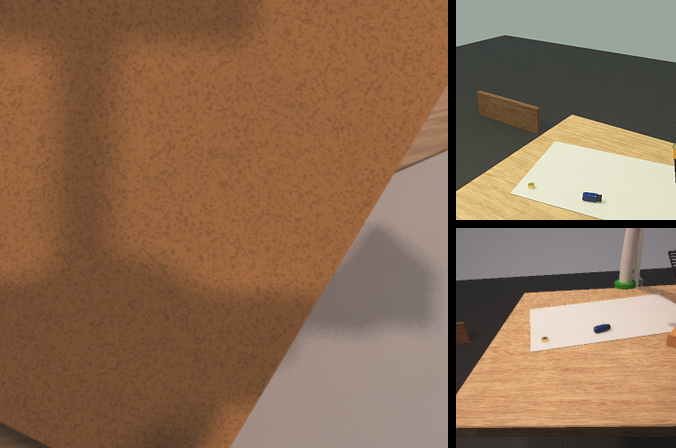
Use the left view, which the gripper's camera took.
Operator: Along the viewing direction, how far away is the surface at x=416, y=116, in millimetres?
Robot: 193 millimetres
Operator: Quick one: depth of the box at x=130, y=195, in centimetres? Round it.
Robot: 20 centimetres
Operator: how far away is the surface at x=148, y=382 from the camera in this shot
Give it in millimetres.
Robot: 215 millimetres
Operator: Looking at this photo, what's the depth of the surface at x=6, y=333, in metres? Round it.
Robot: 0.21 metres
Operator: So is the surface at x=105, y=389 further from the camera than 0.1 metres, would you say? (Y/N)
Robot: Y
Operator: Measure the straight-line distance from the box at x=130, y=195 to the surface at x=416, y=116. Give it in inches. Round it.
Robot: 3 inches
